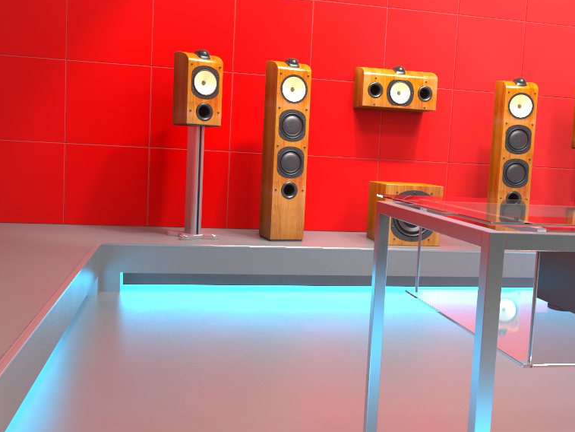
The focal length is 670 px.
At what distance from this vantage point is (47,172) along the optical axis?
419 cm

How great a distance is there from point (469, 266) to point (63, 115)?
8.52 ft

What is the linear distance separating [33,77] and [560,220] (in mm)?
3764

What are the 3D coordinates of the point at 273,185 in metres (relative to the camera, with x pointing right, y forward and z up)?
(-0.08, 3.85, 0.18)

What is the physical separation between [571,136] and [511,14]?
0.97 metres

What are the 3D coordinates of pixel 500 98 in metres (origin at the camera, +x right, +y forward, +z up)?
(1.34, 4.19, 0.74)

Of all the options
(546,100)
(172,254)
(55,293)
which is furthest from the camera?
(546,100)

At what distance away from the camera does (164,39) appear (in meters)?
4.22

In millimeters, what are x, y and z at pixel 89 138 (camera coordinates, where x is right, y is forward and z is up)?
(-1214, 4213, 473)

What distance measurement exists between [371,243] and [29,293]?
2.15 metres

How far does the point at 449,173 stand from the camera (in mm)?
4610

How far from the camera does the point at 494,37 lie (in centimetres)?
456

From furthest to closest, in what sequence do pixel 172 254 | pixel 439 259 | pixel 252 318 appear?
pixel 439 259
pixel 172 254
pixel 252 318

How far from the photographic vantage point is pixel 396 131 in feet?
14.8

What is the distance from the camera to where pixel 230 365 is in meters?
2.43

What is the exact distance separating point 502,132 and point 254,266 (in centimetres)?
177

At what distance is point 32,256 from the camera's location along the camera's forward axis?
305 centimetres

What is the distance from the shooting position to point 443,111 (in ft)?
15.0

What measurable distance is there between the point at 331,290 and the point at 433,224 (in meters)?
2.69

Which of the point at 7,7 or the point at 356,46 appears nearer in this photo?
the point at 7,7

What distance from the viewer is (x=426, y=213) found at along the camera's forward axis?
1201mm

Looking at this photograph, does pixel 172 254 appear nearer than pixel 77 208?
Yes

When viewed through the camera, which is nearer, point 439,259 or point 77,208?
point 439,259
